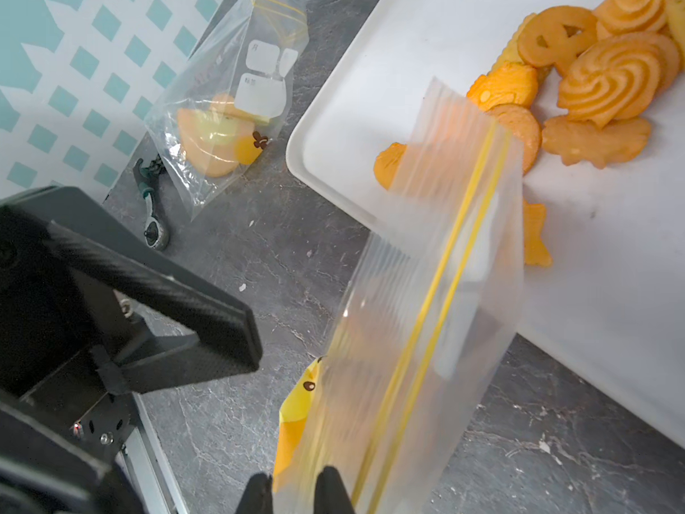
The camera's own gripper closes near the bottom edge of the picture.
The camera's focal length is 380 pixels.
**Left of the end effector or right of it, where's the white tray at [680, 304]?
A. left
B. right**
B

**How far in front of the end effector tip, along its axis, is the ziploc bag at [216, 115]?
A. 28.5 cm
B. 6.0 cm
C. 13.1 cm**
A

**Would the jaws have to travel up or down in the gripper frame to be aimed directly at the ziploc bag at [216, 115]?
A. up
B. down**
A

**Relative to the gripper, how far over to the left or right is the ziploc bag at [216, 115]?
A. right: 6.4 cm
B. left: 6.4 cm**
B

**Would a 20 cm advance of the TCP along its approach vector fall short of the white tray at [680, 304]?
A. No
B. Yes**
A

